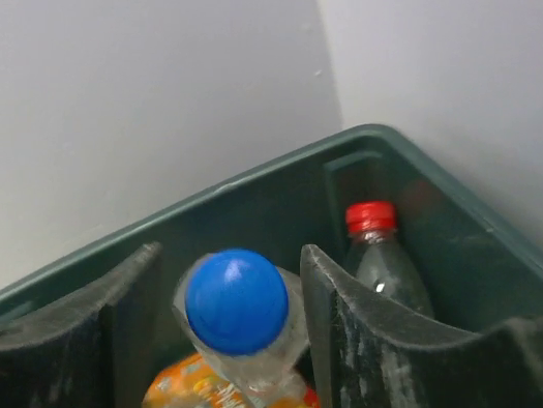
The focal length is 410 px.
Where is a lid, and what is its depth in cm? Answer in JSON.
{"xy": [375, 214], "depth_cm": 28.1}
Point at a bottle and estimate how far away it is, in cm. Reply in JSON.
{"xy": [375, 261], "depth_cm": 28.1}
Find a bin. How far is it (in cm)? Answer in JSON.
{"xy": [486, 277], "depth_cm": 21.1}
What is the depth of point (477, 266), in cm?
21.6
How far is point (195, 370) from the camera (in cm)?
31.4
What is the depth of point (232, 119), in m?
0.361
